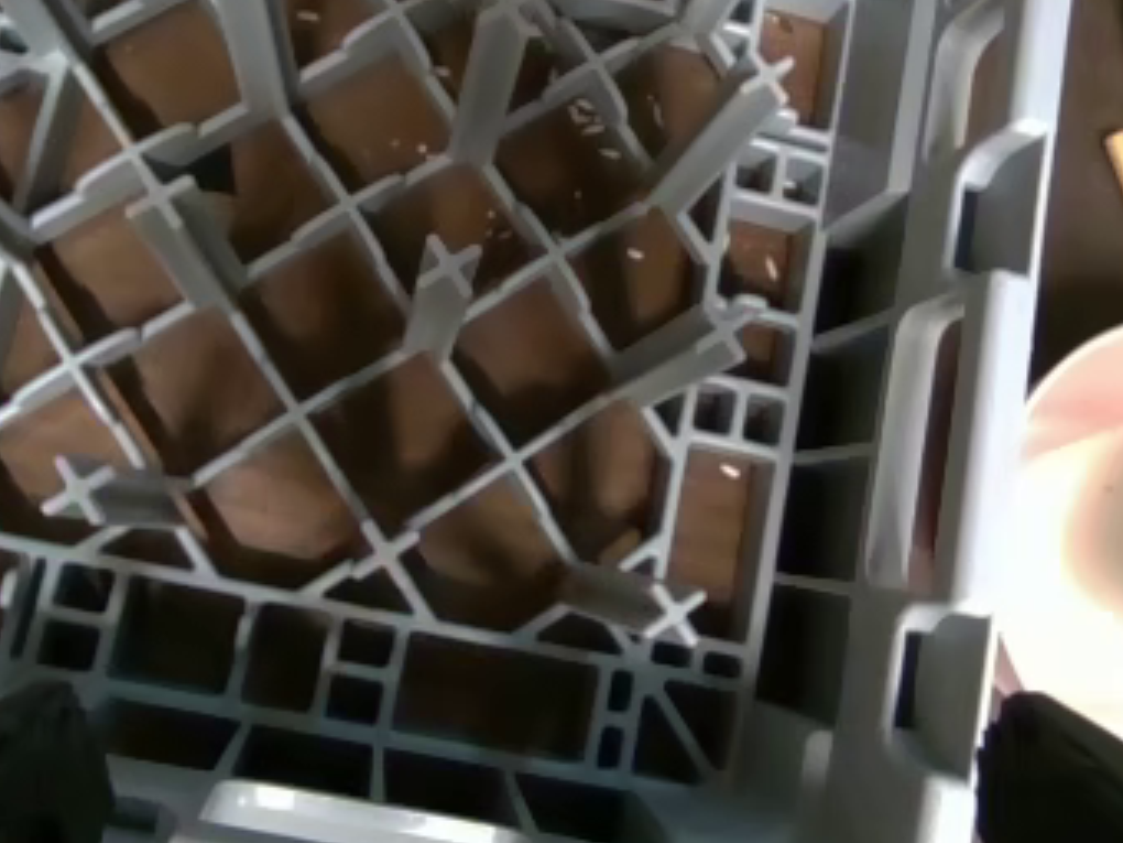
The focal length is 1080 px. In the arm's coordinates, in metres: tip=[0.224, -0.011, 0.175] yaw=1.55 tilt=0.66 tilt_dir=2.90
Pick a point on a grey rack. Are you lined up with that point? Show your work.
Grey rack: pixel (632, 758)
Spot straight below the gripper: (417, 623)
Error right in the picture: about 0.054 m
Error up in the picture: about -0.032 m
Picture right, in the arm's axes = (cos(yaw), sin(yaw)) = (cos(1.55), sin(1.55)) = (0.021, 1.000)
Picture up, in the arm's axes = (-sin(yaw), cos(yaw)) = (-1.000, 0.021)
Move = error right * picture right + error up * picture up = 0.054 * (0.021, 1.000) + (-0.032) * (-1.000, 0.021) = (0.033, 0.053) m
New position = tip + move = (0.224, -0.011) + (0.033, 0.053) = (0.257, 0.042) m
Distance to move = sqrt(0.033^2 + 0.053^2) = 0.062 m
Lined up (within 0.02 m)? 0.062 >= 0.02, so no
